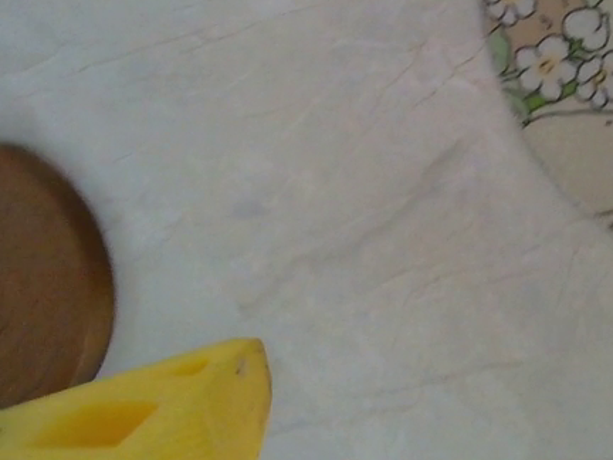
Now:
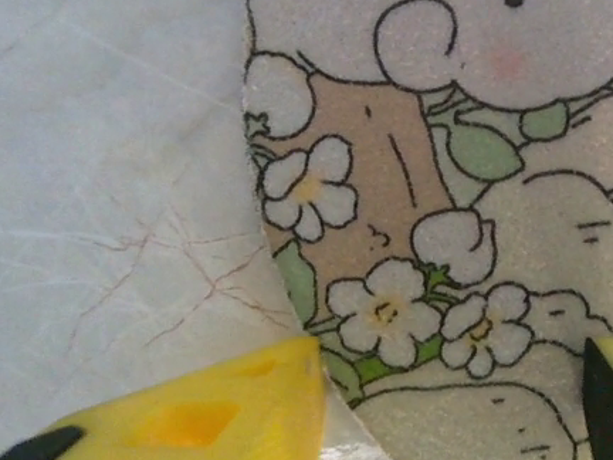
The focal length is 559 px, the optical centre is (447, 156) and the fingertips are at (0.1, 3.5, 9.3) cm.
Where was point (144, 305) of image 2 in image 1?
[416, 82]
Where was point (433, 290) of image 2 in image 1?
[573, 53]
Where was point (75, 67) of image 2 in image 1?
out of view
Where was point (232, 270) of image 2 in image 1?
[465, 61]
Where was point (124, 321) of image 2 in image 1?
[405, 91]
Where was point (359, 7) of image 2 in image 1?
out of view
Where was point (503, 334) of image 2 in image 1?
[612, 81]
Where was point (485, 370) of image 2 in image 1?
[601, 102]
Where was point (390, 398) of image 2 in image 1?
[545, 120]
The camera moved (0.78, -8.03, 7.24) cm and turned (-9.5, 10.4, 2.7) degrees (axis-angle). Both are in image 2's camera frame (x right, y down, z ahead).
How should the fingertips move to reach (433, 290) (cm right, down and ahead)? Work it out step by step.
Match in image 1: (573, 53)
Lens distortion: small
With the camera's turn undone = (573, 53) rotated by (9.5, -10.4, -2.7) degrees = (465, -47)
Disparity in y = -47 − 290 = -337 px
Pixels from centre = -47 − 156 = -203 px
Depth = (focal length × move down − pixels from centre × move ahead) ÷ disparity = (559 × (-8.03) − (-203) × 7.24) ÷ (-337) = (-4488.77 − (-1469.72)) ÷ (-337) = -3019.05 ÷ (-337) = 9.0 cm
Right of the camera = (x − centre x) × depth ÷ focal length = (433 − 447) × 9.0 ÷ 559 = -0.2 cm
Down from the camera = (y − centre y) × depth ÷ focal length = (290 − 156) × 9.0 ÷ 559 = 2.2 cm
From the fingertips = (right, down, depth) − fingertips = (-0.2, 2.2, 9.0) − (0.1, 3.5, 9.3) = (-0.3, -1.3, -0.3) cm
Between the fingers? maybe
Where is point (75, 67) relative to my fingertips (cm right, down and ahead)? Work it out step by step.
Match in image 1: out of view, so can't triangulate
Estimated depth ≈ 8.2 cm
Right of the camera = (x − centre x) × depth ÷ focal length = (75 − 447) × 8.2 ÷ 559 = -5.5 cm
Down from the camera = (y − centre y) × depth ÷ focal length = (67 − 156) × 8.2 ÷ 559 = -1.3 cm
From the fingertips = (right, down, depth) − fingertips = (-5.5, -1.3, 8.2) − (0.1, 3.5, 9.3) = (-5.6, -4.8, -1.1) cm
Between the fingers? no
